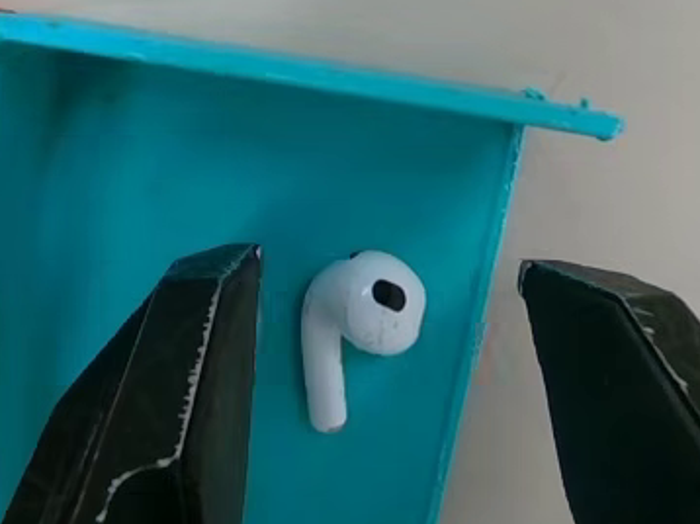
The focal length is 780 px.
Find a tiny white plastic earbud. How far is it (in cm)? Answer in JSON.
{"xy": [354, 335], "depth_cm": 11.1}
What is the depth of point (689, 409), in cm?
6.6
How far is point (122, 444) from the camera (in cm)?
6.2
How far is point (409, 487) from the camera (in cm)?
12.2
